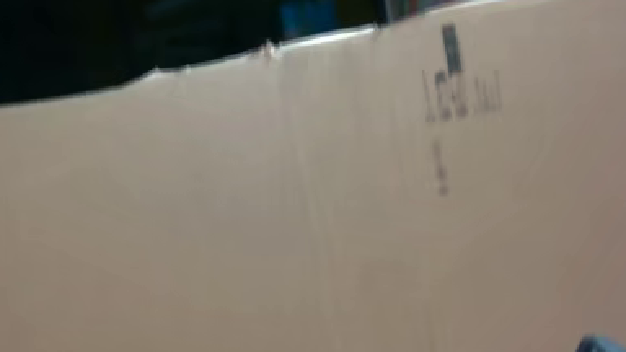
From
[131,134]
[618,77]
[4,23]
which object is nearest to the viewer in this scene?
[131,134]

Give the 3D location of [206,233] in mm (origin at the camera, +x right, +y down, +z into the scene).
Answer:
(-143, 77, 694)

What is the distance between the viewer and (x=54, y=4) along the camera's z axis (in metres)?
3.228

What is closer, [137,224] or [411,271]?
[137,224]

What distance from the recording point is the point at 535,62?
753mm

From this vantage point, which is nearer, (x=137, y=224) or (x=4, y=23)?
(x=137, y=224)

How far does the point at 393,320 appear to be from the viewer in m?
0.758

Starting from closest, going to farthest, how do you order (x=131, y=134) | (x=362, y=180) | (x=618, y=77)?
(x=131, y=134) < (x=362, y=180) < (x=618, y=77)

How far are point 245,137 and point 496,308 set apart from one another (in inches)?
17.03

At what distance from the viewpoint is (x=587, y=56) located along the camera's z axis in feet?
2.519

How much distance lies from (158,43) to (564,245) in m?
3.110

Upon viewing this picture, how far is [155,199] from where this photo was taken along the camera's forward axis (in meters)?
0.676

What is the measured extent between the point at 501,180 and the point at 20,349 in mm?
694

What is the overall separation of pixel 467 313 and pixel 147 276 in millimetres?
450

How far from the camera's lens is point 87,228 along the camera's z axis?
662 millimetres

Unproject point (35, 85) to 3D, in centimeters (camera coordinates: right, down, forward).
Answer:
(-179.9, -58.8, 323.1)

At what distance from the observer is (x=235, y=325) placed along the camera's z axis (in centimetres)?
71.6

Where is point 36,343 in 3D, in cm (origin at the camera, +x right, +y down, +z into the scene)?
(-37.1, 22.5, 66.6)

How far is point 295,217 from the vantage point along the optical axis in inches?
28.14

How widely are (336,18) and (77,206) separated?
3.236m

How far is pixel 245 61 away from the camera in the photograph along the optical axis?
67.7cm

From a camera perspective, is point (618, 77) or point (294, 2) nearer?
point (618, 77)

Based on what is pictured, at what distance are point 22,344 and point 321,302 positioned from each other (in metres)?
0.410
